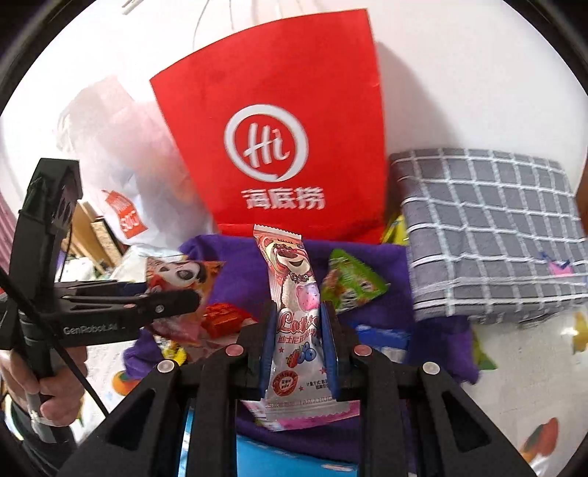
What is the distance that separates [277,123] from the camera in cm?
18.0

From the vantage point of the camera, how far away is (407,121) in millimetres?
246

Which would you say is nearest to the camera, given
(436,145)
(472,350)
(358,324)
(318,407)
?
(318,407)

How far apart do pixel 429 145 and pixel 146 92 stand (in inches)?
18.71

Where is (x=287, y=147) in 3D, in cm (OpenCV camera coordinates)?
(-1.1, -9.5, 19.6)

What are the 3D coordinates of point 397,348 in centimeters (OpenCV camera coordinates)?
(8.9, 8.9, 17.6)

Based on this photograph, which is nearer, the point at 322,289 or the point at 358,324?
the point at 358,324

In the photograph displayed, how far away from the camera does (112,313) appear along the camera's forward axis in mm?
85

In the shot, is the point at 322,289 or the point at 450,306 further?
the point at 322,289

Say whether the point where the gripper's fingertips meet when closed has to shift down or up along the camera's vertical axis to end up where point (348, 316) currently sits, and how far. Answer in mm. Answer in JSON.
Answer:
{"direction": "down", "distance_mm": 31}

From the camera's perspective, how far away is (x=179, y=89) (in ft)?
0.529

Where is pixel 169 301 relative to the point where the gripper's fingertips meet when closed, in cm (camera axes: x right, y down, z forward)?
(-9.1, 0.0, 0.8)

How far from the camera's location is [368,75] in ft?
0.432

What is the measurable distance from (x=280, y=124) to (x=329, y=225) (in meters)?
0.124

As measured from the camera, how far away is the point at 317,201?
0.774 feet

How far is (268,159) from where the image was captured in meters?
0.210

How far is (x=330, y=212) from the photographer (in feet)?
0.794

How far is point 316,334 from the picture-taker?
10.7cm

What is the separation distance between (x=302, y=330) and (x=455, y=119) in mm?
324

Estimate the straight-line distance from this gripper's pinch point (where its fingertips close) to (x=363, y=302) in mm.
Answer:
118

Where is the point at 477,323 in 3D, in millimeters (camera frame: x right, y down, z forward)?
(190, 78, 175)

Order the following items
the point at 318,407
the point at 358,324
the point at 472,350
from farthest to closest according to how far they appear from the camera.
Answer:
the point at 358,324, the point at 472,350, the point at 318,407

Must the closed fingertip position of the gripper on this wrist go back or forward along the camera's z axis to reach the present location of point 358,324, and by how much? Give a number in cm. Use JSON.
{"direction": "forward", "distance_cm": 8.0}

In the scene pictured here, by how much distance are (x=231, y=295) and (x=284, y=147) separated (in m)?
0.186

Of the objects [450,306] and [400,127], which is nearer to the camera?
[450,306]

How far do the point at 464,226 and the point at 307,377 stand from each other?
0.221 metres

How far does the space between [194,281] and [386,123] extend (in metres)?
0.298
